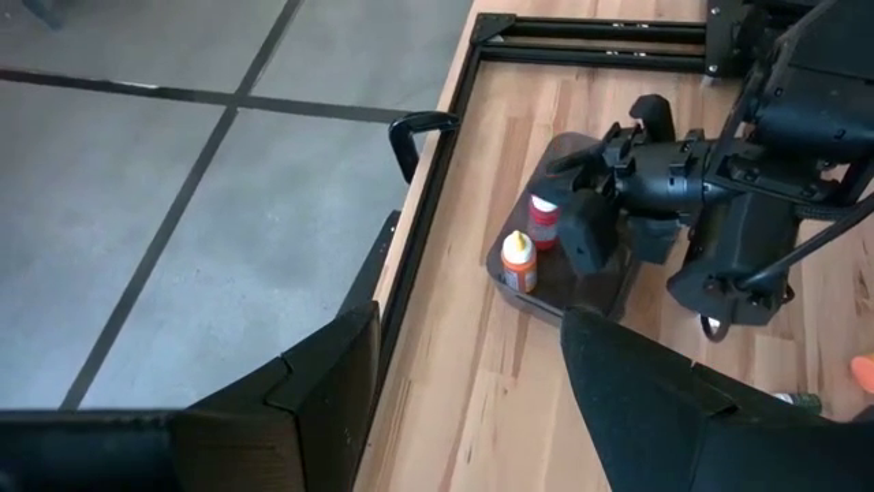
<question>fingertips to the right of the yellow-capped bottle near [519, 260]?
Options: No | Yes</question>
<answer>No</answer>
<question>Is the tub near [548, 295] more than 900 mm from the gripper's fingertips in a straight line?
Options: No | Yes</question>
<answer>No</answer>
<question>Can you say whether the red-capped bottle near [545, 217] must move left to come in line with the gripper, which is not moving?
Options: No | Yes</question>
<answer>Yes</answer>
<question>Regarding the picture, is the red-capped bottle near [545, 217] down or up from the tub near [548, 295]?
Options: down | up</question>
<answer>up</answer>
